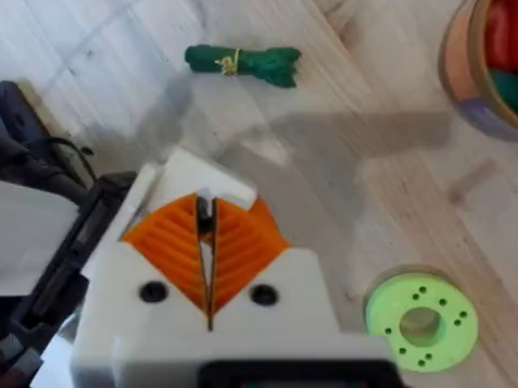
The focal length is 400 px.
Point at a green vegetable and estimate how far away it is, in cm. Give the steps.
Pixel: (241, 62)
Endpoints: (188, 64), (295, 67)
Span in pixels = √((295 - 188)² + (67 - 64)²) = 107 px
Actual span ≈ 9.7 cm
Depth = focal length × actual span / span in pixels = 400 × 9.7 / 107 = 36.3 cm
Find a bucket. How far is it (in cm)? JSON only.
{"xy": [452, 77], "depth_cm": 30.4}
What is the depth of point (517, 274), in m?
0.348
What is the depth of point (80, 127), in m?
0.423
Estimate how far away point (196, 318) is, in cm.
10.6
